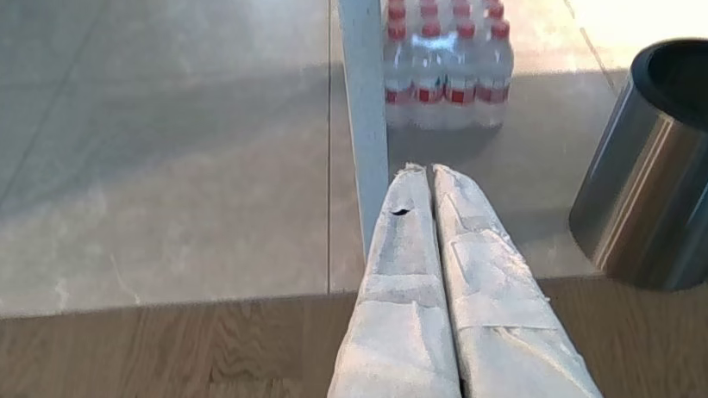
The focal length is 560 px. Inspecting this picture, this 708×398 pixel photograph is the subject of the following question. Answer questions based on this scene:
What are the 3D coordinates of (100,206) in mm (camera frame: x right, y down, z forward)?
(-471, 15, 1061)

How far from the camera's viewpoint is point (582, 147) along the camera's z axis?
108.6 centimetres

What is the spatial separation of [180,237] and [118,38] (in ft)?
2.407

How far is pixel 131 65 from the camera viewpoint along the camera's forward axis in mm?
1378

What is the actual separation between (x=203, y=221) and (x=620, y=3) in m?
1.189

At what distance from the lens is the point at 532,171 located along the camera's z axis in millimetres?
1055

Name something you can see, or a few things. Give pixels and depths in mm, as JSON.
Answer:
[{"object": "steel bin", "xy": [678, 162], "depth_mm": 694}]

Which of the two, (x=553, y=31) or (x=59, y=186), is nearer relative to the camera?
(x=59, y=186)

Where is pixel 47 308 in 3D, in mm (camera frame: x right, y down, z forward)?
(-490, 177, 912)

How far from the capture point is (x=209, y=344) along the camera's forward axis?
851mm

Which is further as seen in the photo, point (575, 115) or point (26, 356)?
point (575, 115)

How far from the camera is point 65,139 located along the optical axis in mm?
1198

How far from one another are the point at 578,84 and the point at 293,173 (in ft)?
2.150

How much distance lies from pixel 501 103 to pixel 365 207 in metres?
0.470

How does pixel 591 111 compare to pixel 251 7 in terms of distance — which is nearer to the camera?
pixel 591 111

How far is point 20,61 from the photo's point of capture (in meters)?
1.418

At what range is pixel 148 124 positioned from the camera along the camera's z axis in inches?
47.96

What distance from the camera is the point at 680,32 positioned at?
4.381 ft
